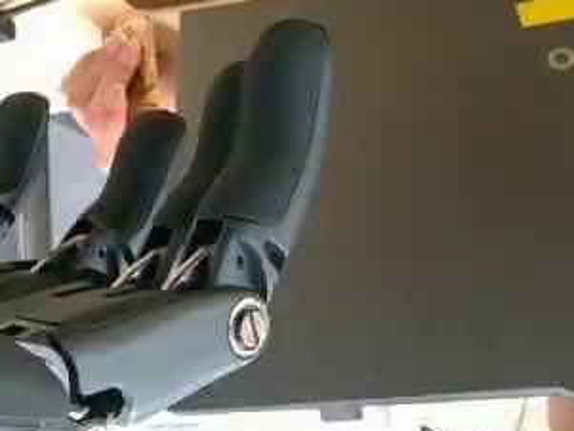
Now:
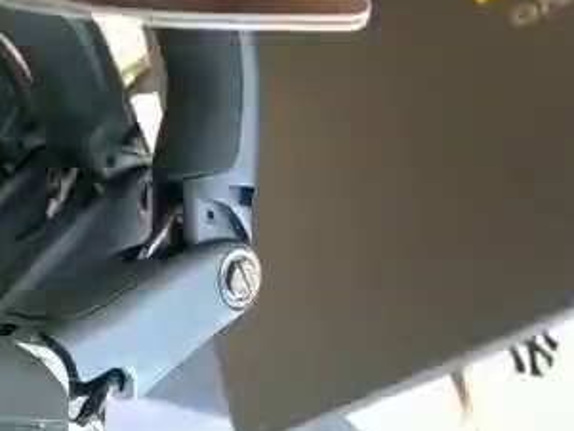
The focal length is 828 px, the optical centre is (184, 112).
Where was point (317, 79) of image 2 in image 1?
[337, 54]
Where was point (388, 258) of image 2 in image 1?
[344, 277]
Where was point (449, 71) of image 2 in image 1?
[466, 95]
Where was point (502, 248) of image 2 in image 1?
[450, 309]
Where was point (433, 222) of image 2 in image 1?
[398, 256]
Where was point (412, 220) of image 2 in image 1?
[379, 247]
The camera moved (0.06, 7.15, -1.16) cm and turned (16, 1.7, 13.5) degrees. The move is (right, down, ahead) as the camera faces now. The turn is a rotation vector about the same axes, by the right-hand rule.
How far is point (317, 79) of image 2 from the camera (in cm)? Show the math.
Same point in image 1: (337, 54)
Lens distortion: small
With the camera's turn undone = (337, 54) rotated by (-16, -1.7, -13.5) degrees = (323, 253)
Disparity in y = 253 - 79 = 174 px
Pixels from centre = 253 - 112 = 141 px
Depth = (focal length · move down - pixels from centre · move ahead) / disparity = (828 · 7.15 - 141 · (-1.16)) / 174 = (5920.2 - (-163.56)) / 174 = 6083.76 / 174 = 35.0 cm
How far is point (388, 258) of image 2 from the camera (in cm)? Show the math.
Same point in image 1: (344, 277)
Lens distortion: small
With the camera's turn undone = (344, 277) rotated by (-16, -1.7, -13.5) degrees = (398, 489)
Disparity in y = 489 - 258 = 231 px
Pixels from centre = 489 - 112 = 377 px
Depth = (focal length · move down - pixels from centre · move ahead) / disparity = (828 · 7.15 - 377 · (-1.16)) / 231 = (5920.2 - (-437.32)) / 231 = 6357.52 / 231 = 27.5 cm
